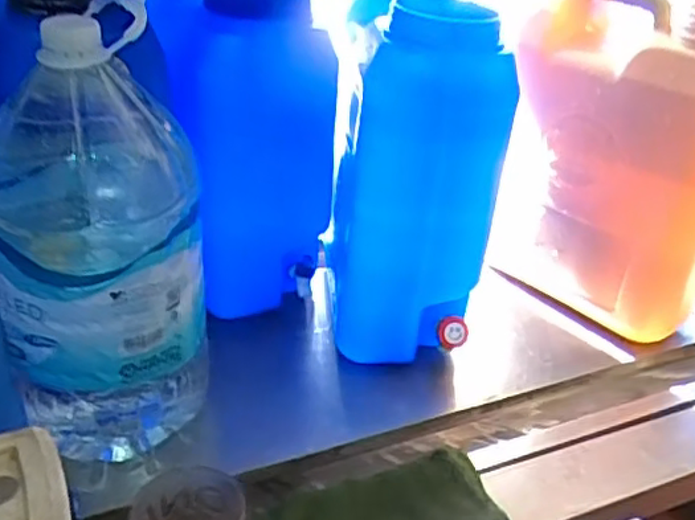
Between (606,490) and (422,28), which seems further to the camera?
(606,490)

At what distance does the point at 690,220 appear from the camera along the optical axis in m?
0.949

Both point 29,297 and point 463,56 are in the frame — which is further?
point 463,56

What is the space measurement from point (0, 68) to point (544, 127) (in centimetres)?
65.1

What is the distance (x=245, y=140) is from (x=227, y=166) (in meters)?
0.057

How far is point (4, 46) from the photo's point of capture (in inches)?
30.28

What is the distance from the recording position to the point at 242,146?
95.7cm

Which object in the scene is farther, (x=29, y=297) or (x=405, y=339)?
(x=405, y=339)

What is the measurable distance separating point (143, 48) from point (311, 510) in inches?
20.54

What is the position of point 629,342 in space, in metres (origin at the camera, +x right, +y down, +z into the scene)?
(0.379, 0.110, 0.999)

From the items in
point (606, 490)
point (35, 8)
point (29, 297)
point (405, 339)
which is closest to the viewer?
point (29, 297)

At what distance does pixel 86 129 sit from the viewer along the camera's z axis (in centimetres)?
64.6

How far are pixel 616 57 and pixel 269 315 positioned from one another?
639mm

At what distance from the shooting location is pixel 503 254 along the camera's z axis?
1.136 m

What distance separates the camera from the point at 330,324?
103.1 centimetres

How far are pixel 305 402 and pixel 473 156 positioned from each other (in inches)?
14.78

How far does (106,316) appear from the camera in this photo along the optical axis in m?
0.663

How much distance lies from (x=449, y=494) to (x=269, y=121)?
478mm

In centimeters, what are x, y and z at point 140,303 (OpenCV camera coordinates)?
(-18.7, 3.9, 67.2)

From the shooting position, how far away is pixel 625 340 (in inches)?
39.43

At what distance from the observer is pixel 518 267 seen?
113.7 cm

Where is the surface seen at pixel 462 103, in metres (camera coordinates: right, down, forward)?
(0.120, -0.163, 0.774)

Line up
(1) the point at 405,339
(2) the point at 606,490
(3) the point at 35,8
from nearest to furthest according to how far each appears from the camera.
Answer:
(3) the point at 35,8
(2) the point at 606,490
(1) the point at 405,339
